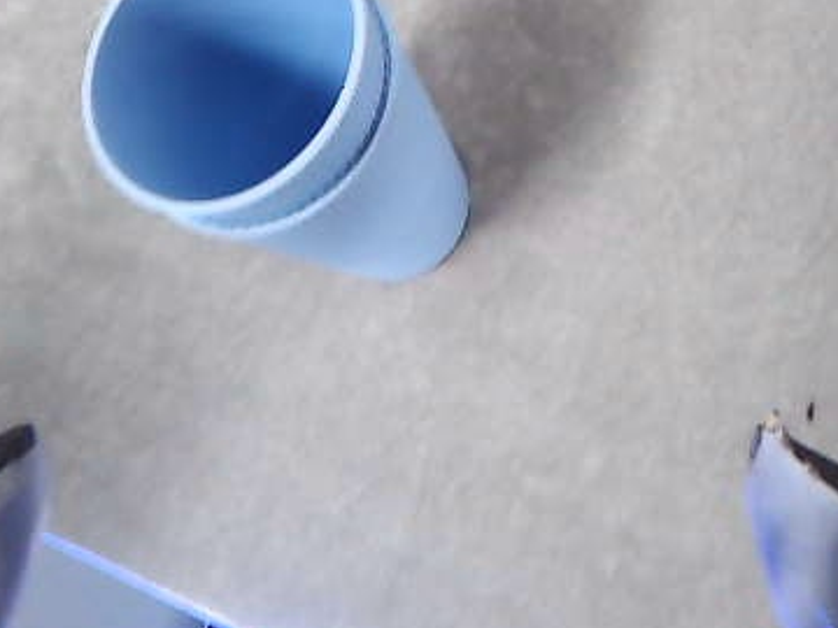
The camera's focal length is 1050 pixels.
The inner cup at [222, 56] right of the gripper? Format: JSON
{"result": false}

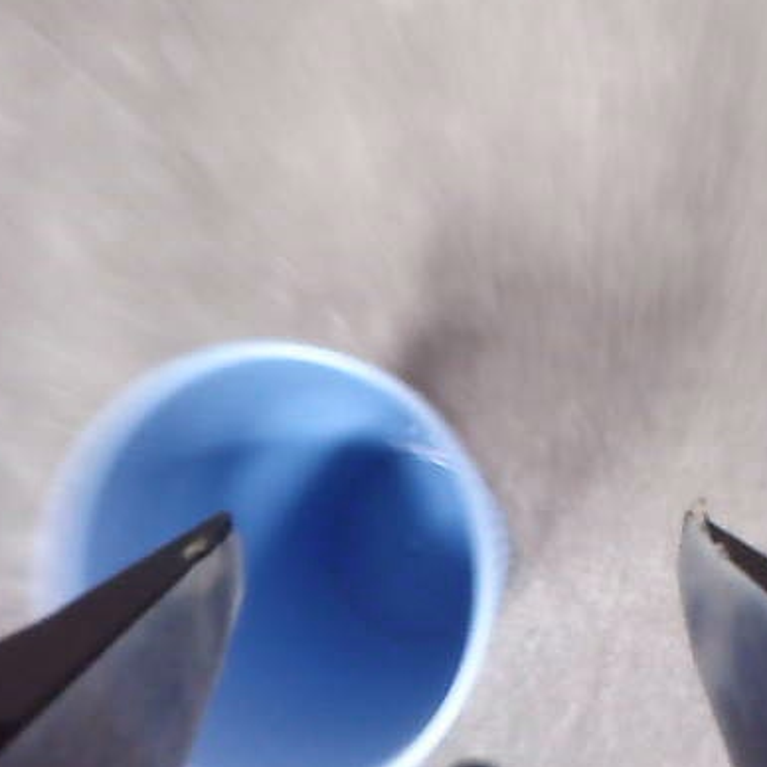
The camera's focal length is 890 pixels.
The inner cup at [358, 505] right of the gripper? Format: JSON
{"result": false}

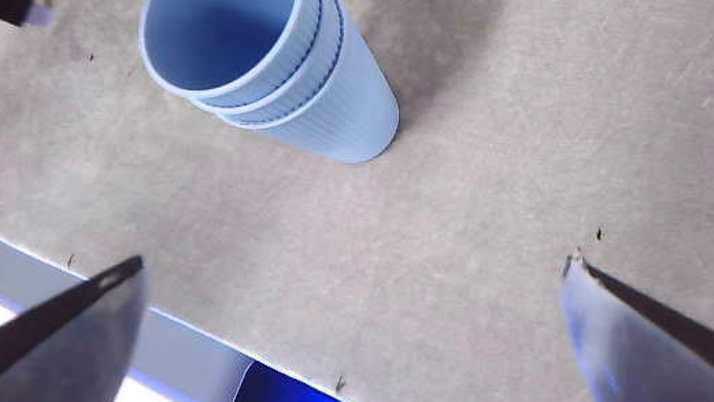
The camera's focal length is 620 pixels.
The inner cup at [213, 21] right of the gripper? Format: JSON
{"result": false}

